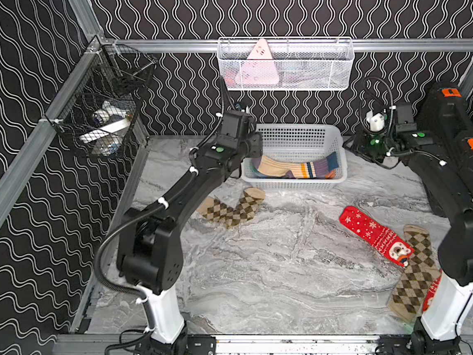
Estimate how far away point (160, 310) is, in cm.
56.6
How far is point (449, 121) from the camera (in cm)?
95.6
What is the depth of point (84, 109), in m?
0.889
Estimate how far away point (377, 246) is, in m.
0.929
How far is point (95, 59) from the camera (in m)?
0.888
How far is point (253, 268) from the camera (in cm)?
90.3
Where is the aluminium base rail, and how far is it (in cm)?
(250, 353), 77.2 cm
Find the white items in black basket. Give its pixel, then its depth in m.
(107, 135), 0.744 m
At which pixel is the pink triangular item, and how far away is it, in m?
(260, 68), 0.878 m
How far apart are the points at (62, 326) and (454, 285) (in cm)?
93.0
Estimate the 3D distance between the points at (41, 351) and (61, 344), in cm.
6.0
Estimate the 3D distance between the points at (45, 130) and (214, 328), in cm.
62.8
